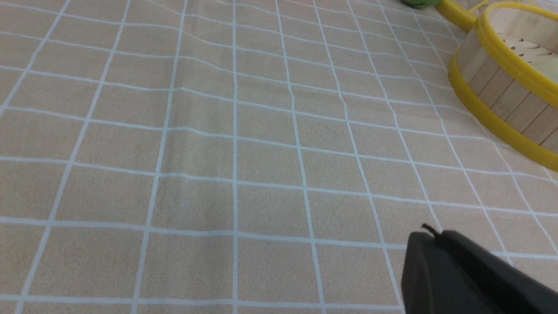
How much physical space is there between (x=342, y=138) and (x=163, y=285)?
0.180m

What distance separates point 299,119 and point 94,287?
19.1cm

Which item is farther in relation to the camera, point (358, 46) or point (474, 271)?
point (358, 46)

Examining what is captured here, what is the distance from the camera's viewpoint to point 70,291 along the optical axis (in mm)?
181

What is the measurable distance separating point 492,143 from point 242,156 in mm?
252

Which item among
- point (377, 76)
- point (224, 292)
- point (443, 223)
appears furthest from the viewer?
point (377, 76)

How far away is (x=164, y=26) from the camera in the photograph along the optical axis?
13.73 inches

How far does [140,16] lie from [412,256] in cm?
32.6

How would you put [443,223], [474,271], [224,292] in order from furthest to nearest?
1. [443,223]
2. [224,292]
3. [474,271]

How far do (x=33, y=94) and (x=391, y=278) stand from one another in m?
0.254

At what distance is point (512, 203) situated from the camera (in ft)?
1.084

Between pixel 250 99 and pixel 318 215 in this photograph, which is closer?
pixel 318 215

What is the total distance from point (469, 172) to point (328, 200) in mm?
148

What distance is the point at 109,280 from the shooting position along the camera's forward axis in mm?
189

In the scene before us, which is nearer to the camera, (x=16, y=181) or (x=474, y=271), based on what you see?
(x=474, y=271)

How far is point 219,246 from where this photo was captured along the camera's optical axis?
0.719 ft

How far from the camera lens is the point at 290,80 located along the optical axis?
0.351 metres

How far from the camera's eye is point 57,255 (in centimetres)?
19.0

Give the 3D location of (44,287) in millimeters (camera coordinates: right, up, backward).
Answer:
(-107, -57, -178)

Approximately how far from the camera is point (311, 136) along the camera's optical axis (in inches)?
12.09

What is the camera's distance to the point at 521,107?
35.5cm

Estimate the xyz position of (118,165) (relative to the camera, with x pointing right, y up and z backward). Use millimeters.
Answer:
(-97, -2, -235)

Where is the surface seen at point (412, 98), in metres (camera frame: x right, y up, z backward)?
(0.129, 0.063, -0.392)
